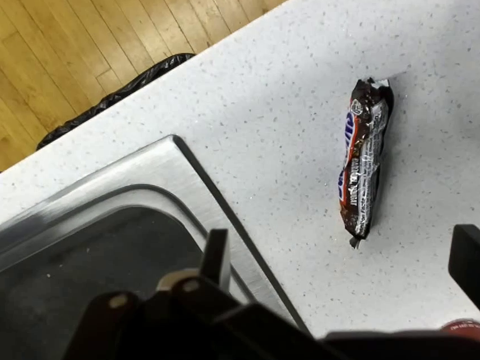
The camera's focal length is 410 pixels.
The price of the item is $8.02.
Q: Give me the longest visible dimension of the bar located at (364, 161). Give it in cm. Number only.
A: 12.1
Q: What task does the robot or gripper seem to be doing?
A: Possibly picking up something from the counter
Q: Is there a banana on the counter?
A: No, there is no banana on the counter.
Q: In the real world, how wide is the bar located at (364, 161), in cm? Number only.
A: 3.0
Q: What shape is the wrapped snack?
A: It is long and narrow, roughly a rounded rectangle.
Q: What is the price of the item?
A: $8.02
